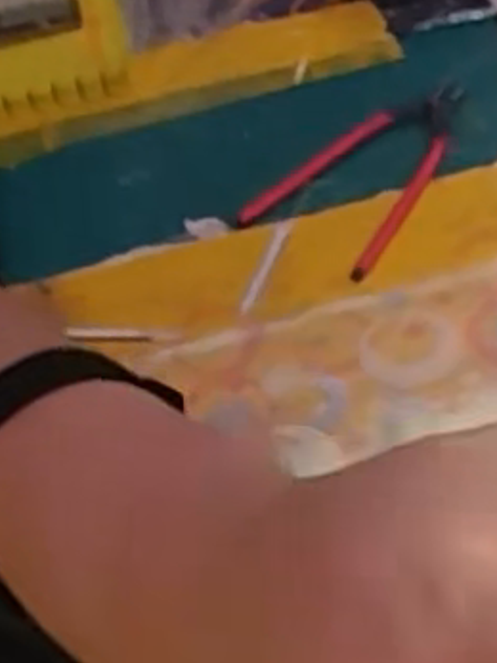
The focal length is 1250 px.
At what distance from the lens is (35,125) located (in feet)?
1.917

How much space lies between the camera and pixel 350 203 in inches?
20.66

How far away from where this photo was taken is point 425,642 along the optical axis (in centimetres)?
17.3

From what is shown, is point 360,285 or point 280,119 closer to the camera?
point 360,285

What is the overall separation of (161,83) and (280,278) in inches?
5.91

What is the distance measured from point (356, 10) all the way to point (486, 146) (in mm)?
123

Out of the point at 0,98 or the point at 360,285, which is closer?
the point at 360,285

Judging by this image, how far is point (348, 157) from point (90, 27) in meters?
0.156

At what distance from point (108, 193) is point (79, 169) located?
0.020 m

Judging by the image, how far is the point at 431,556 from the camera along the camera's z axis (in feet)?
0.589

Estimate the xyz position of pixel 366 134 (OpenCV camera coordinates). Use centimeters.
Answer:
(5.3, -8.8, 55.1)

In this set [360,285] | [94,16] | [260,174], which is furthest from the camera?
[94,16]

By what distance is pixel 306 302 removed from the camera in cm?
48.8

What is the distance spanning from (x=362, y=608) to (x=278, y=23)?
478mm

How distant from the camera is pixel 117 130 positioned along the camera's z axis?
58.0 cm

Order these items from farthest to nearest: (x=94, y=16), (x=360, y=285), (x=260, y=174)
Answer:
1. (x=94, y=16)
2. (x=260, y=174)
3. (x=360, y=285)

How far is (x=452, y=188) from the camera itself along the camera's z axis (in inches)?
20.30

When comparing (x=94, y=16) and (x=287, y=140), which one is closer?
(x=287, y=140)

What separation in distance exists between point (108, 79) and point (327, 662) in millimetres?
434

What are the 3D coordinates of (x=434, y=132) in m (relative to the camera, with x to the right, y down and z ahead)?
(0.082, -0.088, 0.544)

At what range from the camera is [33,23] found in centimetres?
60.9

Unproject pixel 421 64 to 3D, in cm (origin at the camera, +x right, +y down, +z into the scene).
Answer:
(8.2, -12.7, 58.2)

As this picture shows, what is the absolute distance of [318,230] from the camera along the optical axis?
51.5 centimetres
